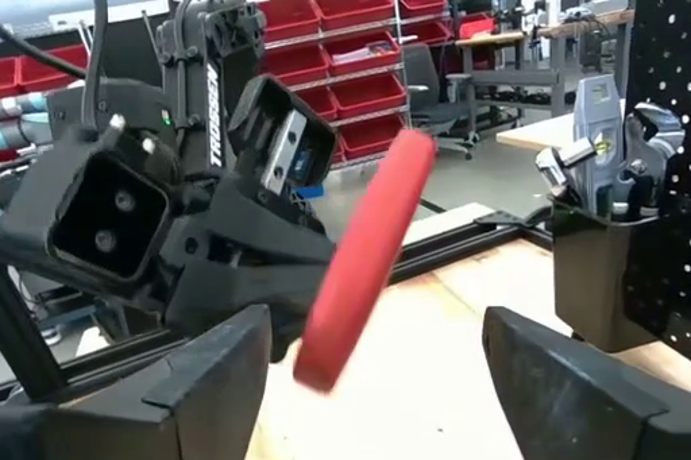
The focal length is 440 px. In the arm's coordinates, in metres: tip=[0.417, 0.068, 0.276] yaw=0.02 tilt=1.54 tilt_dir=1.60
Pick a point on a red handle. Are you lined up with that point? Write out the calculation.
Red handle: pixel (362, 263)
Where the gripper would land if lowered straight down: (378, 318)
Offset right in the picture ≈ -0.001 m
Offset up in the picture ≈ 0.000 m
Picture right, in the arm's axes = (cos(yaw), sin(yaw)) = (cos(0.02), sin(0.02)) = (1.000, 0.020)
Picture up, in the arm's axes = (-sin(yaw), cos(yaw)) = (-0.020, 1.000)
Move = offset right * picture right + offset up * picture up = -0.001 * (1.000, 0.020) + 0.000 * (-0.020, 1.000) = (-0.001, 0.000) m
Goal = tip + move = (0.417, 0.068) + (-0.001, 0.000) = (0.416, 0.068) m
Distance to move = sqrt((-0.001)^2 + 0.000^2) = 0.001 m
Lined up (within 0.02 m)? 0.001 < 0.02, so yes
